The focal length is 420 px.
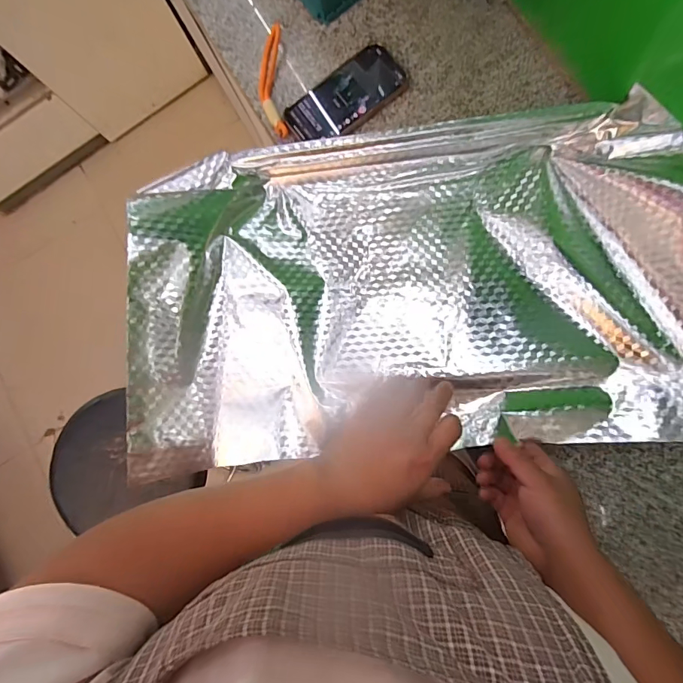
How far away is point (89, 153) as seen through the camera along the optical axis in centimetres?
142.2

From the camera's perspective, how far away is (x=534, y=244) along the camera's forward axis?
0.46 m

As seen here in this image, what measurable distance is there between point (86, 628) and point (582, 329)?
0.47 meters

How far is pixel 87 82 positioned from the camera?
120.2cm

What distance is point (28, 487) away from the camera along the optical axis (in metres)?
1.63

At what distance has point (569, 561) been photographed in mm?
336

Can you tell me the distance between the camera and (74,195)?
1.49 m

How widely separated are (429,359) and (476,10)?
1.400 feet

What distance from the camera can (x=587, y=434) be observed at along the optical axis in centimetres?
41.1

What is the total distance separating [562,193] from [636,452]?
0.29 m

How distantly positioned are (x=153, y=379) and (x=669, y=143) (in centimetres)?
57.5

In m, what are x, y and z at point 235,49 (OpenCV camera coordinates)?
(-0.137, -0.376, 0.540)

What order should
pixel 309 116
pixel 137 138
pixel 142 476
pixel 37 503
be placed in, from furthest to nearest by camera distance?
pixel 37 503, pixel 137 138, pixel 309 116, pixel 142 476

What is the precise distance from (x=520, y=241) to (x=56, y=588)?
0.50 metres

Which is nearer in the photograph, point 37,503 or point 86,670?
point 86,670

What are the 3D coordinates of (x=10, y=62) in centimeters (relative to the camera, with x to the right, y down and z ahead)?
(-81.5, -68.6, 103.2)

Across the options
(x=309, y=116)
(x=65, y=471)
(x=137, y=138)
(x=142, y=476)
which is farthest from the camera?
(x=137, y=138)

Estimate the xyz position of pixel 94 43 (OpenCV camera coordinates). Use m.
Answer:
(-0.656, -0.792, 1.114)

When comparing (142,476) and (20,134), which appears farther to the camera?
(20,134)

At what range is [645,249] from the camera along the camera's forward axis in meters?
0.41

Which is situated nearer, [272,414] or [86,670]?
[86,670]

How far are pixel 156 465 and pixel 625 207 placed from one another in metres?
0.56

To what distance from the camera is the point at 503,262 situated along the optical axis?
46.6cm
